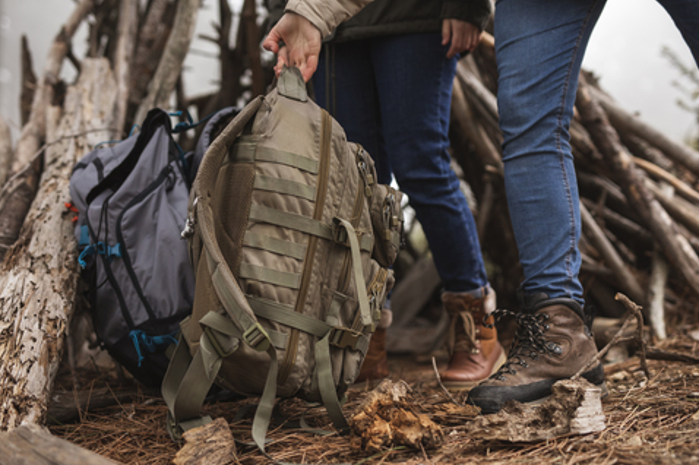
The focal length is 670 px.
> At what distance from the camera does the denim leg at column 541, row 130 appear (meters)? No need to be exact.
1.15m.
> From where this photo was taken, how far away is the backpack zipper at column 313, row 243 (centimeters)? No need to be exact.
107cm.
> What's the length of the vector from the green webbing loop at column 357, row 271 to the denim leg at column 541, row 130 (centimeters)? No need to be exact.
40cm.
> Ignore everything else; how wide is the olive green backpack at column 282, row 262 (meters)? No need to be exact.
0.34m.
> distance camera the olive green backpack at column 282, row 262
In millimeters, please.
1046mm.
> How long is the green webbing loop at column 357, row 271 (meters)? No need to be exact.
0.18m.
